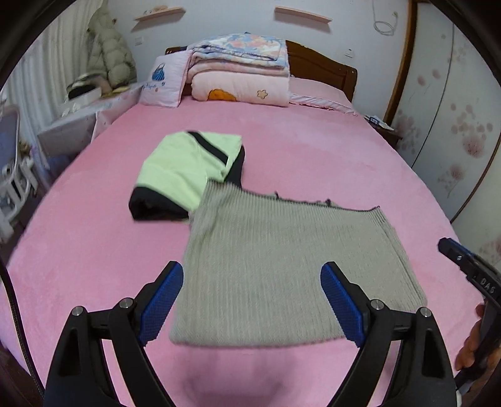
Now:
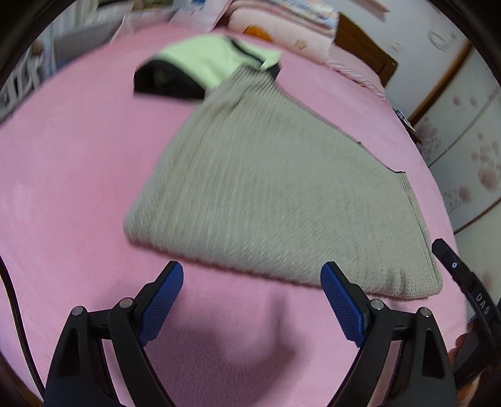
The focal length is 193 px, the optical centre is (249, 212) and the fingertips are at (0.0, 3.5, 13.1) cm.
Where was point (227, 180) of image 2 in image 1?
[221, 297]
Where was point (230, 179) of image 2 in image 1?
[223, 296]
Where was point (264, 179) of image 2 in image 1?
[244, 289]
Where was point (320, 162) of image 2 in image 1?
[289, 250]
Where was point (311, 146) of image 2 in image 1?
[279, 238]
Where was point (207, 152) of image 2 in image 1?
[204, 281]
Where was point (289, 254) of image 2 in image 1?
[266, 335]
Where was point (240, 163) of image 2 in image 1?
[227, 280]
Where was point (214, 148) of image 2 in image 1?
[208, 275]
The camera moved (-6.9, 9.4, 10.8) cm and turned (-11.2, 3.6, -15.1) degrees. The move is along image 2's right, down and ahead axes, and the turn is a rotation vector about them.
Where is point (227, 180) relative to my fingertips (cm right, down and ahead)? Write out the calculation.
Same point in image 1: (221, 297)
Lens distortion: too large to triangulate
Depth by eye ≈ 19.3 cm
Right of the camera = (x − centre x) × depth / focal length = (227 − 249) × 19.3 / 193 = -2.2 cm
Down from the camera = (y − centre y) × depth / focal length = (180 − 212) × 19.3 / 193 = -3.2 cm
From the fingertips = (right, down, depth) − fingertips = (-2.2, -3.2, 19.3) − (0.0, 3.5, 13.1) = (-2.2, -6.7, 6.2) cm
If I closed now, would that point be between the fingertips? no
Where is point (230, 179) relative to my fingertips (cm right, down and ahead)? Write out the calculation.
Same point in image 1: (223, 296)
Lens distortion: too large to triangulate
Depth by eye ≈ 19.6 cm
Right of the camera = (x − centre x) × depth / focal length = (230 − 249) × 19.6 / 193 = -1.9 cm
Down from the camera = (y − centre y) × depth / focal length = (179 − 212) × 19.6 / 193 = -3.4 cm
From the fingertips = (right, down, depth) − fingertips = (-1.9, -3.4, 19.6) − (0.0, 3.5, 13.1) = (-1.9, -6.9, 6.5) cm
If I closed now, would that point be between the fingertips? no
